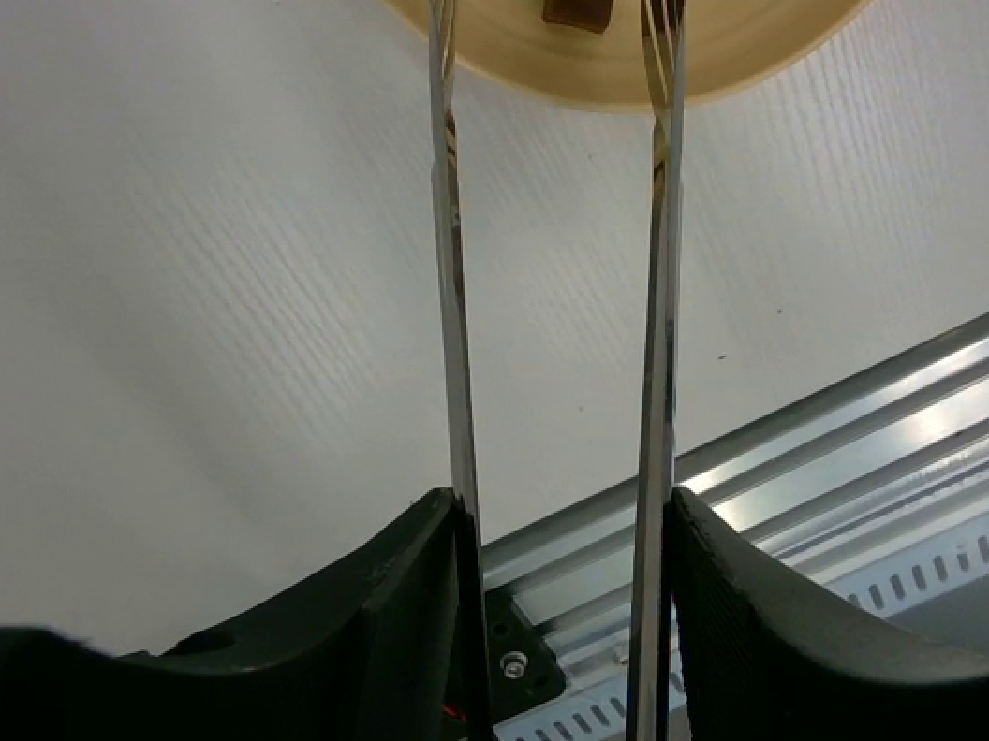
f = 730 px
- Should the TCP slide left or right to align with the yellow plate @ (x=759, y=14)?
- right
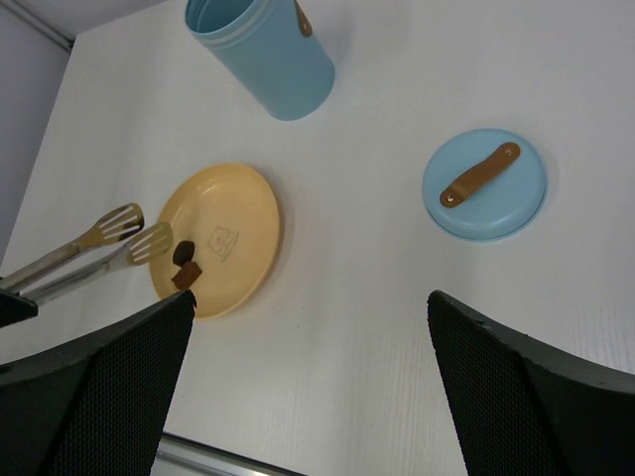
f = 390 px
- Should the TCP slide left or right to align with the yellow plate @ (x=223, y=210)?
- left
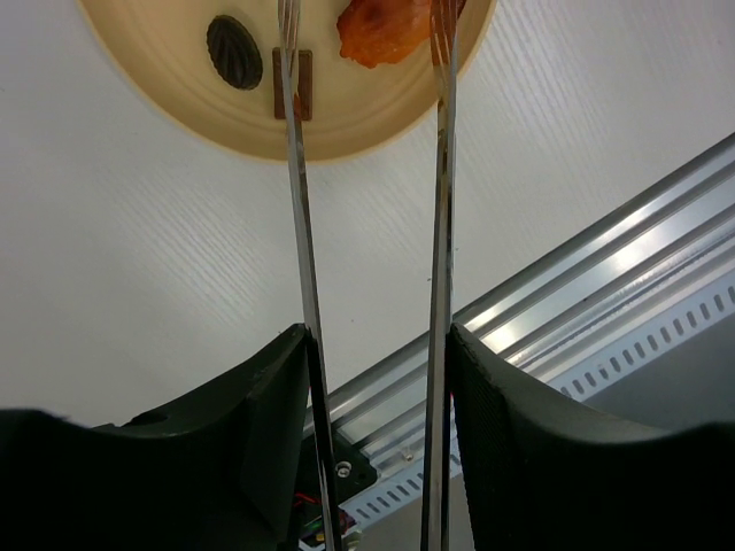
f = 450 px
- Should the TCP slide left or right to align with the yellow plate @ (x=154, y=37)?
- left
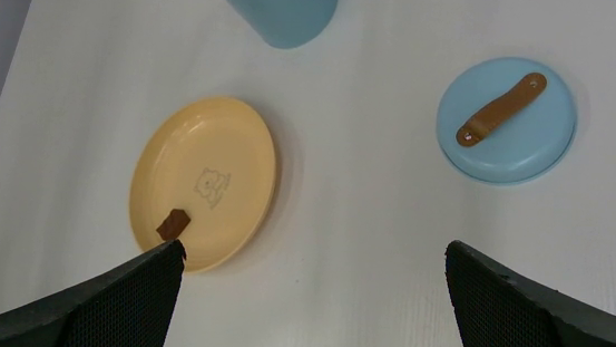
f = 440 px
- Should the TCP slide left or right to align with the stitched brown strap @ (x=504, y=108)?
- right
